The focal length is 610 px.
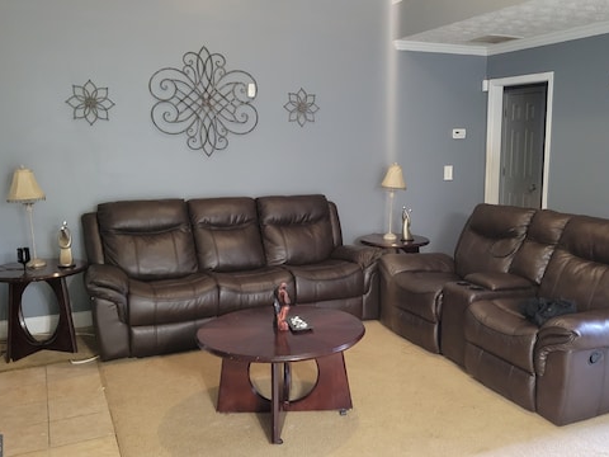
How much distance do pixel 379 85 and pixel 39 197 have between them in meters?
2.91

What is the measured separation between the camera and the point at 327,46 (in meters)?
5.10

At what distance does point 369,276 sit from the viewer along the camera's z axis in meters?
4.53

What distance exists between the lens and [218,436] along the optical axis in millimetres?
2883

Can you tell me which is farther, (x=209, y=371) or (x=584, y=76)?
(x=584, y=76)

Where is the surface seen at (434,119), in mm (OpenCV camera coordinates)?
(1209, -1009, 5569)

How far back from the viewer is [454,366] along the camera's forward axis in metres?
3.68

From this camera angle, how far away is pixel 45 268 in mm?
4032

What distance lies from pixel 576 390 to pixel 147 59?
363 centimetres

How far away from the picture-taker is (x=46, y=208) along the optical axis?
4421 millimetres

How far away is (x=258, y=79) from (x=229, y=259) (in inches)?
58.8

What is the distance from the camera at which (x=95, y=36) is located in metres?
4.41

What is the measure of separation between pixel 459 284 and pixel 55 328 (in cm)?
291

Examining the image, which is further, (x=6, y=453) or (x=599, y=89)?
(x=599, y=89)

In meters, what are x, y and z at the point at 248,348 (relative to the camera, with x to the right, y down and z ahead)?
(-0.25, 0.54, 2.76)

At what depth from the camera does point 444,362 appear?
148 inches

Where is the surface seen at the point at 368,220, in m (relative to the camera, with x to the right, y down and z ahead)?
(0.58, -0.07, 5.44)

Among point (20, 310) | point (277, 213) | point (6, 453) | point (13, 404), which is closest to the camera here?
point (6, 453)

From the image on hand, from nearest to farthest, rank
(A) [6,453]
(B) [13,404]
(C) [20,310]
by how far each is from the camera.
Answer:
(A) [6,453]
(B) [13,404]
(C) [20,310]

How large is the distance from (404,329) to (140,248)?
191cm

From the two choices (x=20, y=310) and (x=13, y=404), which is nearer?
(x=13, y=404)

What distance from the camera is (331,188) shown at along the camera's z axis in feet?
17.3

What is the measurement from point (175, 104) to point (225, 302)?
1636 millimetres
